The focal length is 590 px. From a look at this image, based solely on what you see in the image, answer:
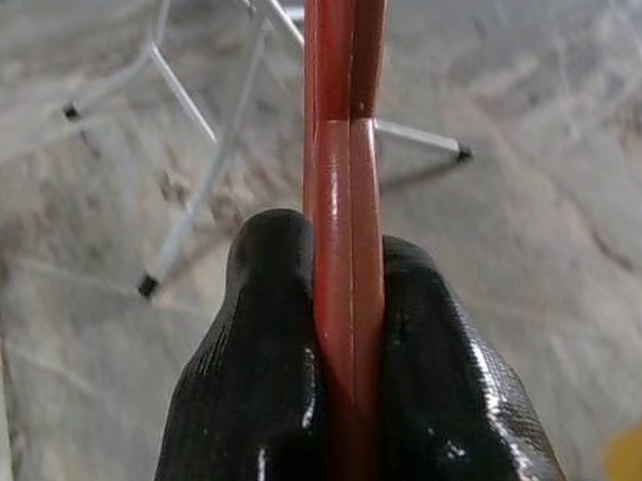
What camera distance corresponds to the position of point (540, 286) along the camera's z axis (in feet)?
2.88

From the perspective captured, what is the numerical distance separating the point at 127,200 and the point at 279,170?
27.7cm

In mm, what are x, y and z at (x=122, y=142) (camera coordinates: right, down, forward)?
(-387, -190, 1107)

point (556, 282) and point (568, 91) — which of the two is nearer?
point (556, 282)

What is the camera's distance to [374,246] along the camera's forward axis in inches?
2.74

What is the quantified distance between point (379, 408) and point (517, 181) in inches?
39.24

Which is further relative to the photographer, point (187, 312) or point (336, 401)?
point (187, 312)

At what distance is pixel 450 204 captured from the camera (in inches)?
38.26

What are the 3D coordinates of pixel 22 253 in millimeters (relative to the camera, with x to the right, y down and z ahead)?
(-506, 22, 959)

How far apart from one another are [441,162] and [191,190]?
1.460 feet

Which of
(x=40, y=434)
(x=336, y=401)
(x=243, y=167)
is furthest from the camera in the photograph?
(x=243, y=167)

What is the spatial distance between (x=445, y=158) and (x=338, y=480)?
3.319 ft

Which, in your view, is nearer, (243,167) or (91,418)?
(91,418)

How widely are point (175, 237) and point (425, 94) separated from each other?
569 mm

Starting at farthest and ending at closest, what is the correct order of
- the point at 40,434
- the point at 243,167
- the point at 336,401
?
the point at 243,167, the point at 40,434, the point at 336,401

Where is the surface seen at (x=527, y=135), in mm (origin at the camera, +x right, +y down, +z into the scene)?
(375, -191, 1062)

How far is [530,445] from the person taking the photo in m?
0.06

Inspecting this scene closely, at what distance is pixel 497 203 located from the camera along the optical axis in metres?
0.97

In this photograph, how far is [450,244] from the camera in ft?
3.03

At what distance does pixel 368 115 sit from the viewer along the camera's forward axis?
0.08 m

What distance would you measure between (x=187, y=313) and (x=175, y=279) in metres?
0.07

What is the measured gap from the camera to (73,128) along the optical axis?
113.9 cm

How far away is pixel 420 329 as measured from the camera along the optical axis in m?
0.07
